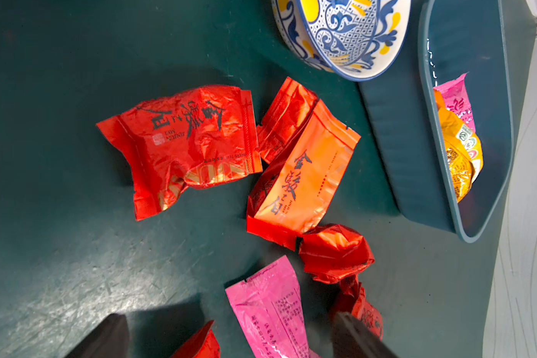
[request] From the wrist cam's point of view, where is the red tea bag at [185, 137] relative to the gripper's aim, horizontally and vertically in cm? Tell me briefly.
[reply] Roughly 3 centimetres to the left and 5 centimetres up.
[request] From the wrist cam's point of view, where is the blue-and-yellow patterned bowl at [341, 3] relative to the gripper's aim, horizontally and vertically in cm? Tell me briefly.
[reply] Roughly 9 centimetres to the right and 12 centimetres up.
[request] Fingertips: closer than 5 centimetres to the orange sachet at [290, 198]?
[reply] No
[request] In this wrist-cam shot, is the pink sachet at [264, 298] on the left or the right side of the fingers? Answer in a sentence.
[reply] It's right for the pink sachet at [264, 298].
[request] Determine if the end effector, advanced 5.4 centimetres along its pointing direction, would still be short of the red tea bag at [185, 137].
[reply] Yes
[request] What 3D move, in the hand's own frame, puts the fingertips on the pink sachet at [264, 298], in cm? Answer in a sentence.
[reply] Measured from the fingertips in the gripper's own frame, the pink sachet at [264, 298] lies 2 centimetres to the right, 7 centimetres down and 8 centimetres forward.
